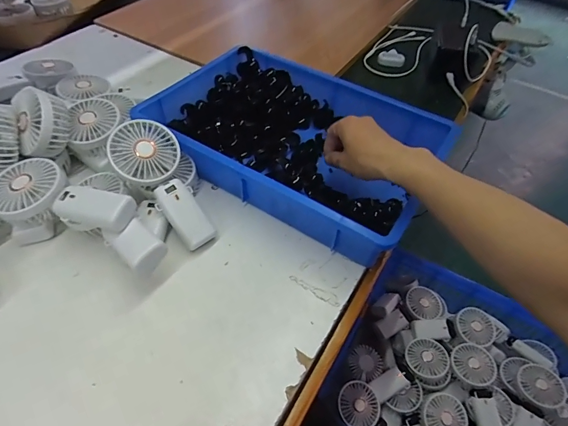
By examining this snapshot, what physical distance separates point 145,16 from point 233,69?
573 mm

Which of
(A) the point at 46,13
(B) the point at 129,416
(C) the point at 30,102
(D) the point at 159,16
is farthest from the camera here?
(D) the point at 159,16

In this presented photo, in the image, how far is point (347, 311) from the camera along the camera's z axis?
0.464m

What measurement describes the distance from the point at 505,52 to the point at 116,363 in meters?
1.204

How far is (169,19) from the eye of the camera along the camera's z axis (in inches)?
42.50

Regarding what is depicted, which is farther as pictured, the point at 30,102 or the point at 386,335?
the point at 386,335

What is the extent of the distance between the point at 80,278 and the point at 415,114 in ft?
1.777

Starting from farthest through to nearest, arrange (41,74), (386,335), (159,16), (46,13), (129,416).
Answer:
1. (159,16)
2. (46,13)
3. (386,335)
4. (41,74)
5. (129,416)

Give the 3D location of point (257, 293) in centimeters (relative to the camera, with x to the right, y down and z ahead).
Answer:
(-3.3, 10.1, 45.6)

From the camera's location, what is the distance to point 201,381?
385mm

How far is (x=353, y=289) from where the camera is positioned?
46.2 cm

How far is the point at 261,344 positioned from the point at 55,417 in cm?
21.4

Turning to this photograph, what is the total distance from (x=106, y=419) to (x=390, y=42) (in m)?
0.987

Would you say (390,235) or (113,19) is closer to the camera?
(390,235)

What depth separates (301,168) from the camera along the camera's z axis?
1.891 ft

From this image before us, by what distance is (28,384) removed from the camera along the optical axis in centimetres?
37.7

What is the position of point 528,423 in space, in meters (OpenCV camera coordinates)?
(0.491, 0.421, 0.727)

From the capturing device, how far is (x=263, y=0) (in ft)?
3.663

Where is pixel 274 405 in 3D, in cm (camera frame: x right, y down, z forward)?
(-0.9, 19.8, 37.4)

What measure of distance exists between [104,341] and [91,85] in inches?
18.97

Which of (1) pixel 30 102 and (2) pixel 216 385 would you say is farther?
(1) pixel 30 102

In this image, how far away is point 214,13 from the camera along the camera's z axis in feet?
3.583

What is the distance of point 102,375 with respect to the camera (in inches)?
15.10
